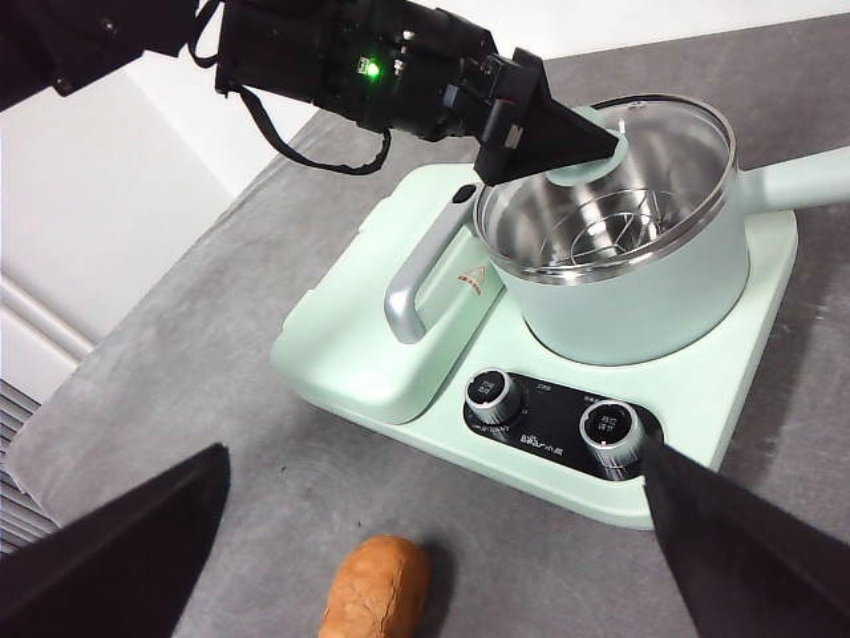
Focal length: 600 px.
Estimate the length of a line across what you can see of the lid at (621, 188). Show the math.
Actual size: about 15.0 cm
Endpoints: (509, 272), (720, 114)
Size in pixels = sqrt((720 - 509)^2 + (272 - 114)^2) = 264 px
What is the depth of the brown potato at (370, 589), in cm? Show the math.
Actual size: about 6.0 cm
Endpoints: (334, 581), (424, 603)
Size in pixels = sqrt((424 - 334)^2 + (603 - 581)^2) = 93 px
Depth = focal length * actual size / size in pixels = 600 * 6.0 / 93 = 38.7 cm
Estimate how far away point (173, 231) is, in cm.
159.0
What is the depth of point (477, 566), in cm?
39.9
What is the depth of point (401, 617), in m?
0.37
